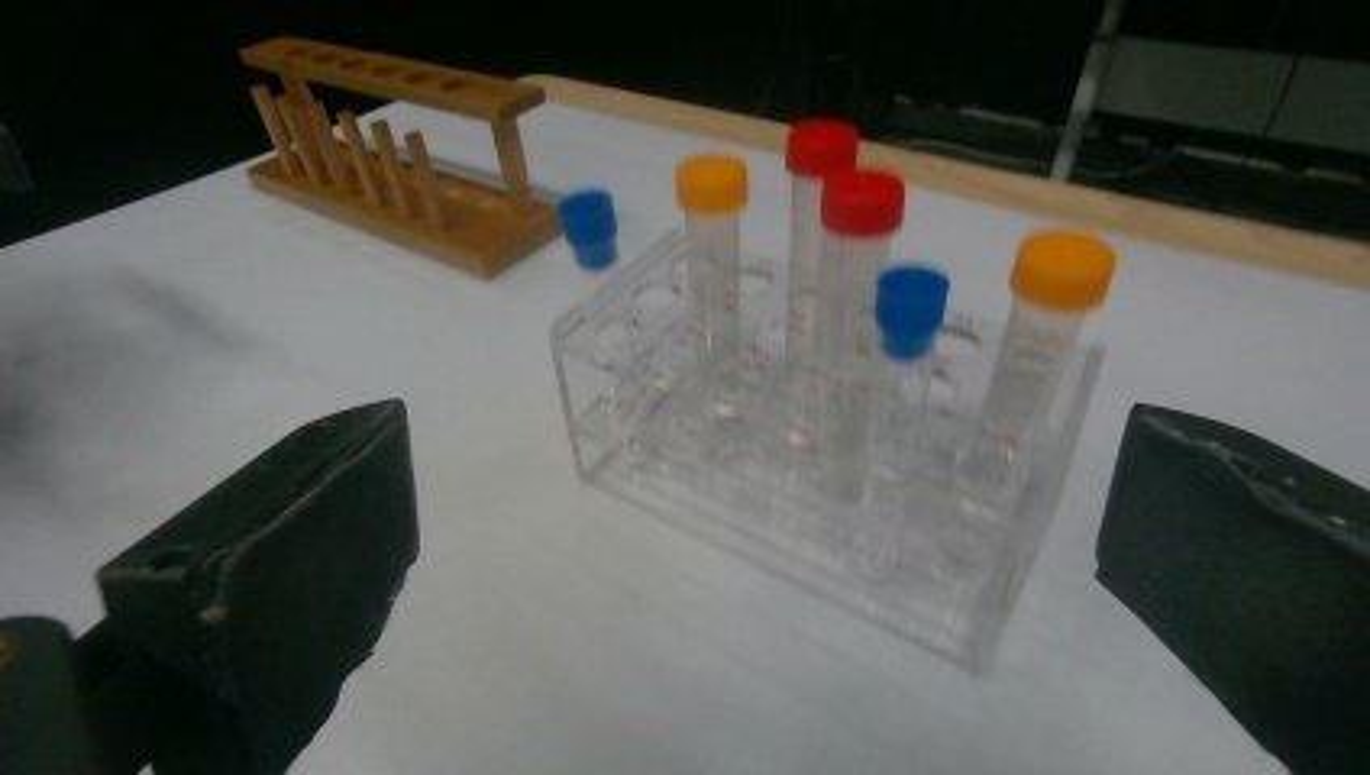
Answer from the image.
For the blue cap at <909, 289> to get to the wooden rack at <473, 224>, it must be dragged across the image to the left.
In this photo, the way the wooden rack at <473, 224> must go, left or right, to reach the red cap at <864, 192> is right.
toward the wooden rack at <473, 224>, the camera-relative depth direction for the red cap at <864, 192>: farther
